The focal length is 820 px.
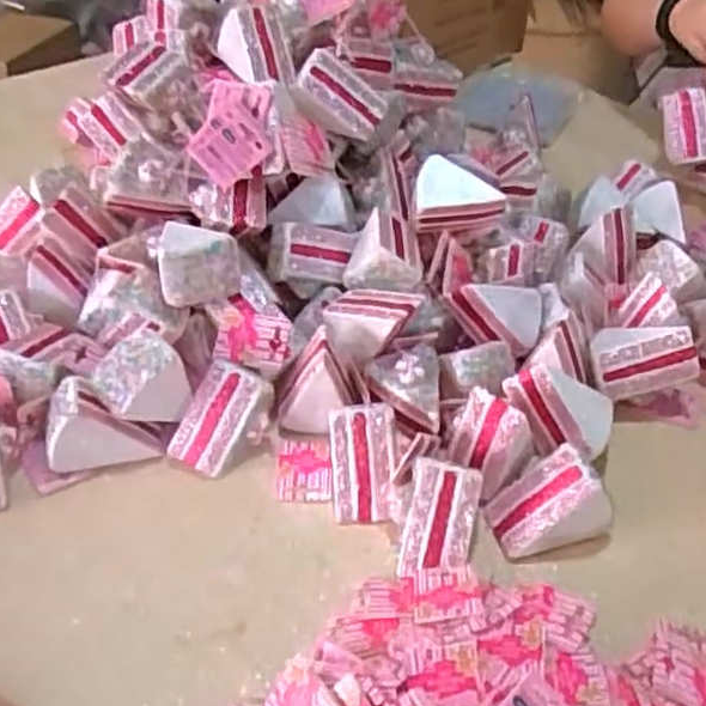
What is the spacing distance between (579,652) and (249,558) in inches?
10.23

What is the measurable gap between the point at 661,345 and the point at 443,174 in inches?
10.47

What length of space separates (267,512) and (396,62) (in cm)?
54.6

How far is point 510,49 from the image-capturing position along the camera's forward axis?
1.34 metres

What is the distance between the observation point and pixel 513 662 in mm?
548

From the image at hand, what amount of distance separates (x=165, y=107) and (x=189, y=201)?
0.398 ft

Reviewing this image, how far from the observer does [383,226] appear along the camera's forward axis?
2.739 feet

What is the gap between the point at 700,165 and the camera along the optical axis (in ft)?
3.45

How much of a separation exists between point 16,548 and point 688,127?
95.1 centimetres

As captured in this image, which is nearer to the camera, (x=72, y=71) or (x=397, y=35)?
(x=397, y=35)

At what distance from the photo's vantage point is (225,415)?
0.71m

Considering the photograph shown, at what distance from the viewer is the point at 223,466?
72.0 cm

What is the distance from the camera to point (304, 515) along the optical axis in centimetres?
69.1

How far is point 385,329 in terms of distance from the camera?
2.393 feet

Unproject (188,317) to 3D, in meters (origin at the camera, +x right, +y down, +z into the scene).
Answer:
(-0.152, -0.033, 0.768)

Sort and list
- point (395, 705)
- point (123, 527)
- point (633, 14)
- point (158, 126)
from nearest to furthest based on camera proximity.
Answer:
point (395, 705) → point (123, 527) → point (158, 126) → point (633, 14)

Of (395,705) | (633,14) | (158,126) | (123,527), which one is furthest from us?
(633,14)

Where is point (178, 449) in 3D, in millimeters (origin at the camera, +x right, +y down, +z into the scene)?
(-150, 83, 723)

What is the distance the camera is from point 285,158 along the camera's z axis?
79.5cm

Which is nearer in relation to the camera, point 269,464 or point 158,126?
point 269,464

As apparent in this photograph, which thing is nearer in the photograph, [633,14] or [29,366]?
[29,366]

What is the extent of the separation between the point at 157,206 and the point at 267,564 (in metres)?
0.38

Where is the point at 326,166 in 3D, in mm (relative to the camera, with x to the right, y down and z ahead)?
(-27, -190, 829)
